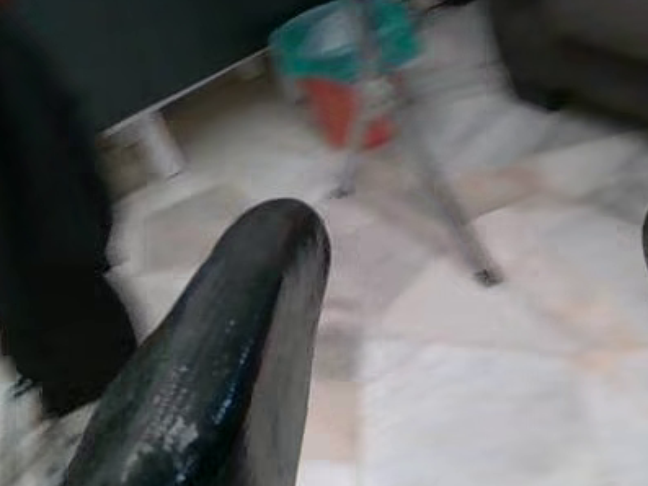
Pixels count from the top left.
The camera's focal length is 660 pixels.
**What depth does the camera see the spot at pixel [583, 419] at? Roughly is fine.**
86 cm

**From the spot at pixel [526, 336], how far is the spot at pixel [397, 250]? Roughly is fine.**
30 cm

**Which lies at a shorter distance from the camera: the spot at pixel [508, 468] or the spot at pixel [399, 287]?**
the spot at pixel [508, 468]

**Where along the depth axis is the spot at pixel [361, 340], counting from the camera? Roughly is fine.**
105 cm

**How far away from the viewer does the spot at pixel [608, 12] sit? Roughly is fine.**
106 cm

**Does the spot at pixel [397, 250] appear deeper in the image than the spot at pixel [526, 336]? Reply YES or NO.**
YES

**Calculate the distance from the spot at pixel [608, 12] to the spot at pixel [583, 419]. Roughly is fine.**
67 cm

